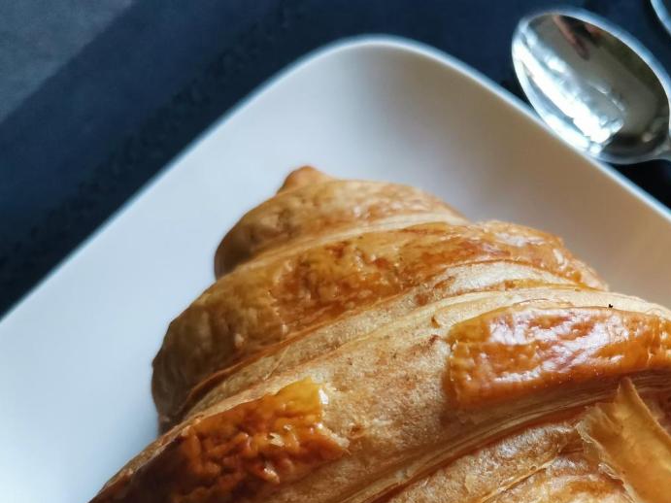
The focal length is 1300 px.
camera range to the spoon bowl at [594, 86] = 267 millimetres
